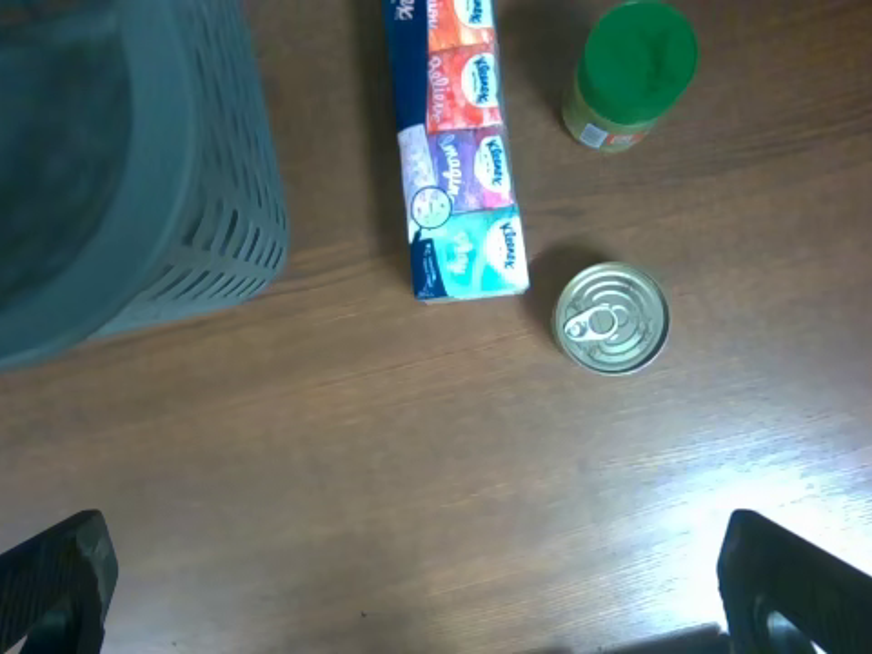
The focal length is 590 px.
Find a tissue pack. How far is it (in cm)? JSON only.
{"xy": [458, 155], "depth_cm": 37.8}
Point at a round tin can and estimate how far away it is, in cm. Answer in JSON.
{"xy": [611, 318], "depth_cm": 39.7}
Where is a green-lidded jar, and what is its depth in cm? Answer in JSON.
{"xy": [634, 73], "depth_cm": 34.8}
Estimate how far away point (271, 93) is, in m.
0.45
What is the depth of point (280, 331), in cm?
44.3
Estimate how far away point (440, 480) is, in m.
0.43
